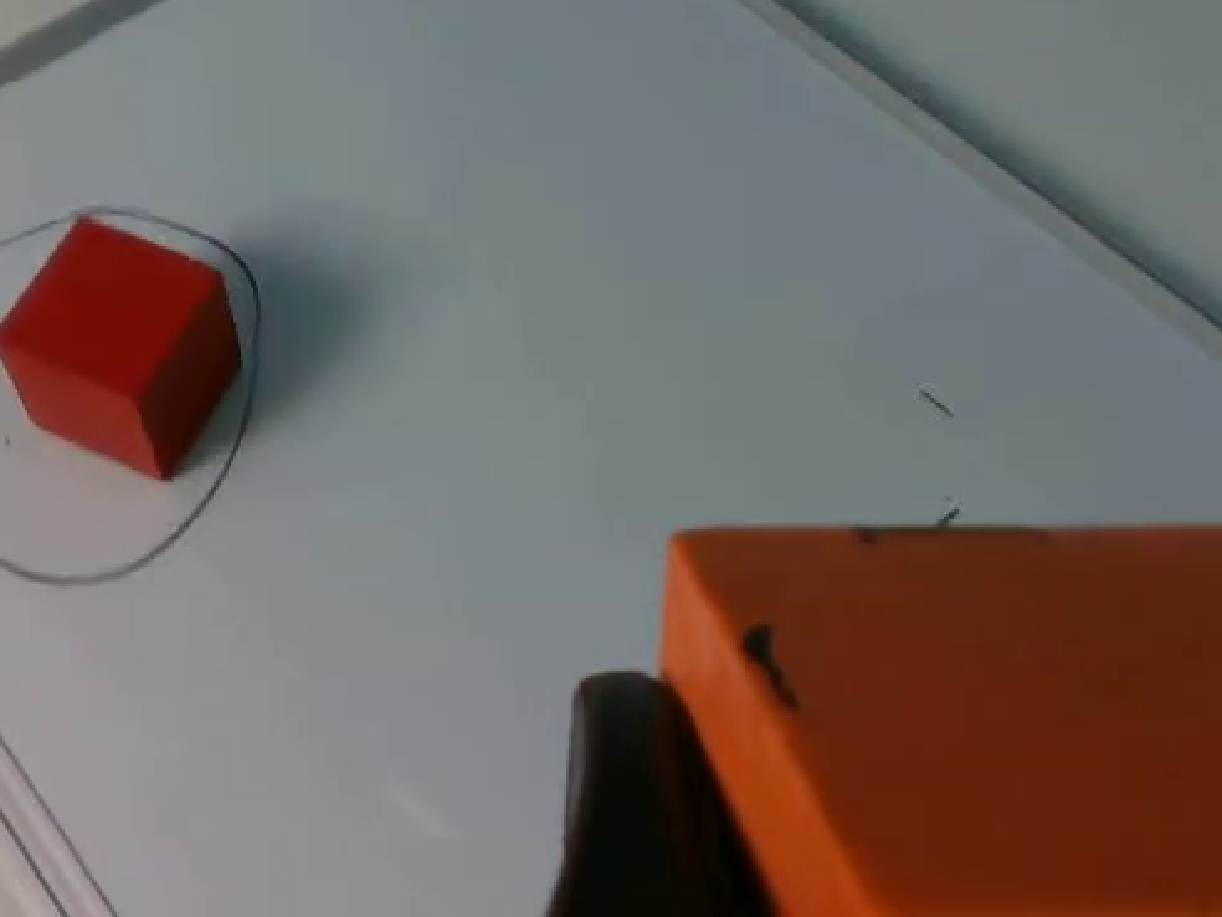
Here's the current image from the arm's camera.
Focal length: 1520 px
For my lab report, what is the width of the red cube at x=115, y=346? 6.8cm
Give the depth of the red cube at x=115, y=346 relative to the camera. 43.4cm
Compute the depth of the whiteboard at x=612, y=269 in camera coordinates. 51.0cm
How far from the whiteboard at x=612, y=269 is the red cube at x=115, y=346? 17.0cm
